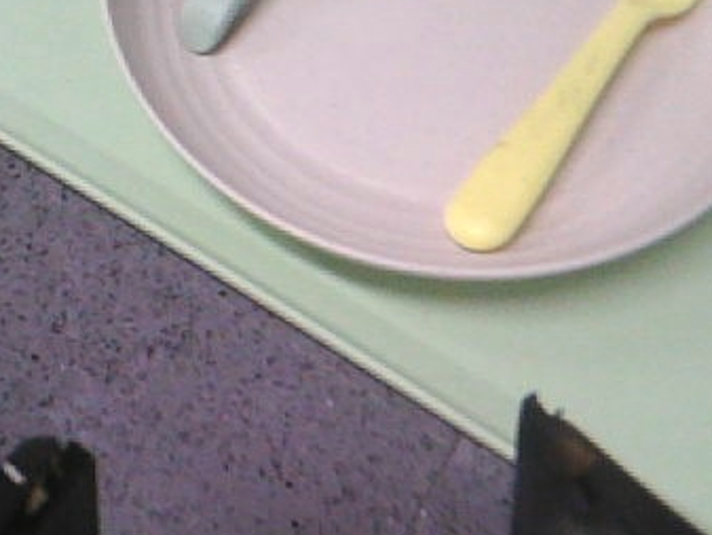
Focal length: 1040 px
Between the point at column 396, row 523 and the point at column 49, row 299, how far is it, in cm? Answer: 12.1 centimetres
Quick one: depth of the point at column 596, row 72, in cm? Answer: 33.8 centimetres
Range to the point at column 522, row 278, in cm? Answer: 29.6 centimetres
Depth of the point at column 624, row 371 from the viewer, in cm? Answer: 31.0 centimetres
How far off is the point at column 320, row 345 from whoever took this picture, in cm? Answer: 31.0 centimetres
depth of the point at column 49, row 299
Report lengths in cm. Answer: 30.9 centimetres
